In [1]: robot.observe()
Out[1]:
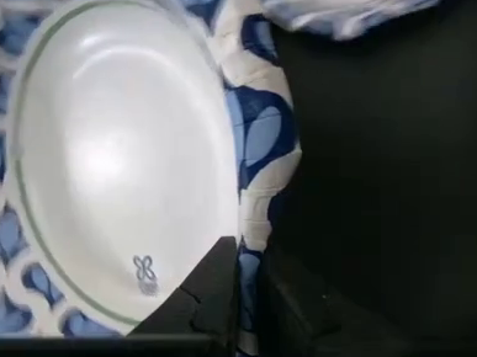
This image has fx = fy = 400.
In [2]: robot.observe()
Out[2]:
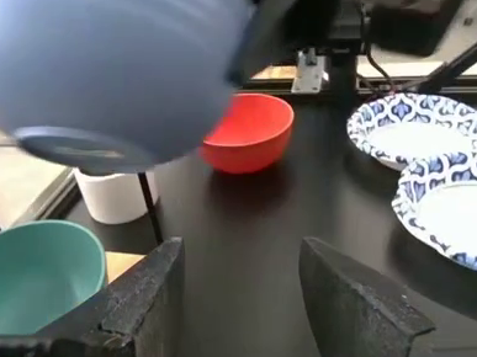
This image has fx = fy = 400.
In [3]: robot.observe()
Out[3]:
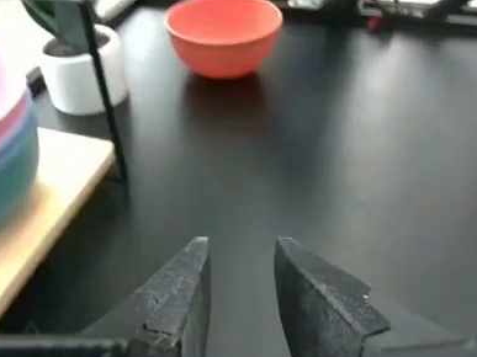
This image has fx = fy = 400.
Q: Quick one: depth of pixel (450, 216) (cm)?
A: 36.4 cm
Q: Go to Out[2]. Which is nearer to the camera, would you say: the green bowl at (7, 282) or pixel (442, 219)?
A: the green bowl at (7, 282)
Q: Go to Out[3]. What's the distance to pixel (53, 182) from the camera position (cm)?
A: 32.5 cm
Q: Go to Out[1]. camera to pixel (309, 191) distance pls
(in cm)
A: 33.0 cm
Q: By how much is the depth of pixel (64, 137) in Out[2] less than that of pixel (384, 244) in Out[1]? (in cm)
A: 17.0 cm
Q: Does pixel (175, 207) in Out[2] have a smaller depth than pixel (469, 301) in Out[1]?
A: no
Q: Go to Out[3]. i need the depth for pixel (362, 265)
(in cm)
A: 32.5 cm
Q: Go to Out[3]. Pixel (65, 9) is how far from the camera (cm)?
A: 39.0 cm
